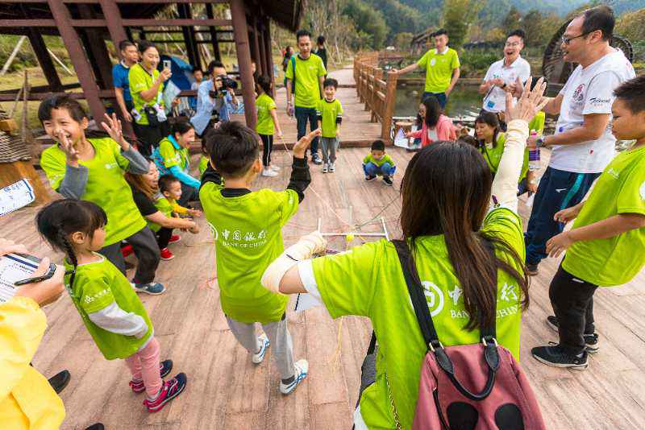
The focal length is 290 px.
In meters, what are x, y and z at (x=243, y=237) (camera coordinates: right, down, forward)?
(-0.40, 0.12, 1.50)

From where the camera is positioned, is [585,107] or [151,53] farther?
[151,53]

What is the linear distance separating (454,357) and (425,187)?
0.48 m

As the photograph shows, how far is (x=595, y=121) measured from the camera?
2.19 meters

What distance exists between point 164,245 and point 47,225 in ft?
6.74

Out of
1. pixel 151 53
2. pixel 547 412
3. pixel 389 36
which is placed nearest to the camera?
pixel 547 412

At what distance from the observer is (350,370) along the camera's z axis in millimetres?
2131

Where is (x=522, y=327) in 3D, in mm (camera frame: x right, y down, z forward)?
(1674, 944, 2463)

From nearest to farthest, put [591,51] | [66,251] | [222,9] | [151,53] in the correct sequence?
[66,251] < [591,51] < [151,53] < [222,9]

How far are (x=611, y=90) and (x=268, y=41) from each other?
11658mm

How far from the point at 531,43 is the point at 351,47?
29.6 meters

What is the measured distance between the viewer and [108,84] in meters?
6.21

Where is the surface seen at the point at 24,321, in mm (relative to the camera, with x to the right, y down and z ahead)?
(-795, 285, 783)

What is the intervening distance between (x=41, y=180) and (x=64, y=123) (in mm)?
4602

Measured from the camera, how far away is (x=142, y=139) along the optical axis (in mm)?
4859

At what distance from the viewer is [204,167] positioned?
156 inches

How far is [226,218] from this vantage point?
4.82 ft

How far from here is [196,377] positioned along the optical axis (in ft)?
6.92

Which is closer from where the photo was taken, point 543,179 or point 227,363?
point 227,363

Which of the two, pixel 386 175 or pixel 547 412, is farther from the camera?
pixel 386 175

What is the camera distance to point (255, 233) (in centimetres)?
150

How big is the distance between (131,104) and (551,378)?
6383 mm

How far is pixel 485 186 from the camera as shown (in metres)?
0.88
